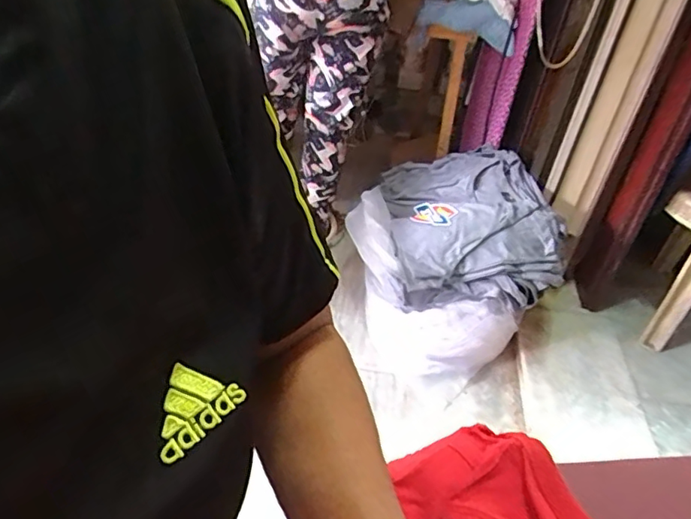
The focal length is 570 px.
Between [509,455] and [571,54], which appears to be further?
[571,54]

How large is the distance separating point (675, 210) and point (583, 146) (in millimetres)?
288

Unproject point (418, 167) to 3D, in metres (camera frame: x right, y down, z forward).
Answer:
(0.226, -0.284, 1.745)

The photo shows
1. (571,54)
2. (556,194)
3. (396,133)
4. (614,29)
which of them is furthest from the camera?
(396,133)

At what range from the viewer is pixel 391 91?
2687 mm

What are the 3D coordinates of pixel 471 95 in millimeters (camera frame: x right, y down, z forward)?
(421, -546, 1891)

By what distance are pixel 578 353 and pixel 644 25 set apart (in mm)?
838

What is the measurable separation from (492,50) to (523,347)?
2.893ft

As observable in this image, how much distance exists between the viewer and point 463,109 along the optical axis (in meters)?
1.963

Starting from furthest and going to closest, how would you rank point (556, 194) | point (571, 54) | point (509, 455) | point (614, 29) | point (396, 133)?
point (396, 133) → point (556, 194) → point (571, 54) → point (614, 29) → point (509, 455)

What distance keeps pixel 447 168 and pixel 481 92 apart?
0.304 metres

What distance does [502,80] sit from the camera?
65.33 inches

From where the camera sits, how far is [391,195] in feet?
5.538

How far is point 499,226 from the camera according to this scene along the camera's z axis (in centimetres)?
136.7

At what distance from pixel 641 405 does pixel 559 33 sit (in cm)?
97.6

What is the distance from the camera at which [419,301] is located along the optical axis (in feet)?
4.383

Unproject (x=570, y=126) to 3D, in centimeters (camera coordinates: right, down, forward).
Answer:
(57.3, -33.7, 144.0)

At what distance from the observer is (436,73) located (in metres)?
2.427

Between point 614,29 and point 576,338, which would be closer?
point 614,29

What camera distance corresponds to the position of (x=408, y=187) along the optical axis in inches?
66.46

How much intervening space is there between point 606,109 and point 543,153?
0.190 meters

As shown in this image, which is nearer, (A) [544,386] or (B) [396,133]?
(A) [544,386]

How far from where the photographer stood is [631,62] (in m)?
1.302
